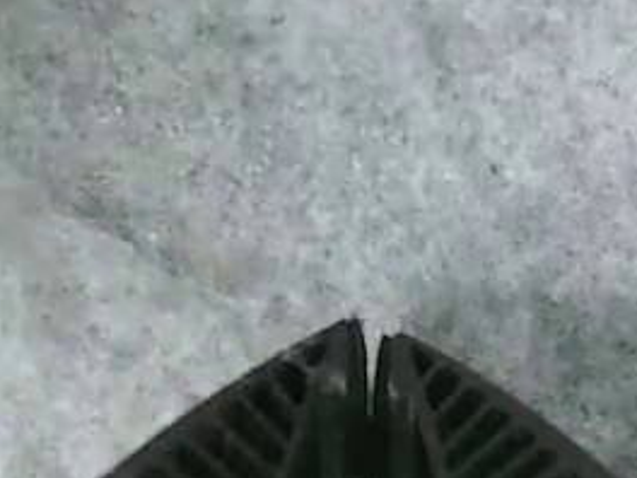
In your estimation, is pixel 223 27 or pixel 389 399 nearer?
pixel 389 399

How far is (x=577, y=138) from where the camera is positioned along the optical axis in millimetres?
142

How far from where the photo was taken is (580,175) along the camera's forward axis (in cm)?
14.1

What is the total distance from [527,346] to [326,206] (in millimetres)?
32

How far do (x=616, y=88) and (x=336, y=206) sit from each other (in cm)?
4.1

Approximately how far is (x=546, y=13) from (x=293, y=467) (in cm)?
7.3

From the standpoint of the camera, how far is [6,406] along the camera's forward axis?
14.8 centimetres

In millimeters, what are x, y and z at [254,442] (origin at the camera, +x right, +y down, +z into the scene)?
(-6, 20, 112)

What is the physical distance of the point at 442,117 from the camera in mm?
145

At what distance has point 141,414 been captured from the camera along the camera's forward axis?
0.14 meters

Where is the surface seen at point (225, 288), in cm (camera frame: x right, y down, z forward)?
(-1.2, 0.6, 14.6)

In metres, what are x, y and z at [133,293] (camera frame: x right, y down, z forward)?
(-0.024, 0.007, 0.147)

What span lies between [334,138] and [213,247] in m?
0.02

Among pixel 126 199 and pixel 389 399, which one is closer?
pixel 389 399

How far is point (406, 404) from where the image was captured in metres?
0.12

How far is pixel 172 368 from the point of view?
14.5 cm

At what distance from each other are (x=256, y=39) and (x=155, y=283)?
0.04 meters

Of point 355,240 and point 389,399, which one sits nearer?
point 389,399

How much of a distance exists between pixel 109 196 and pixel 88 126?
10 mm

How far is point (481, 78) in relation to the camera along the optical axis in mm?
145

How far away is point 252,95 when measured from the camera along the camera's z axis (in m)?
0.15
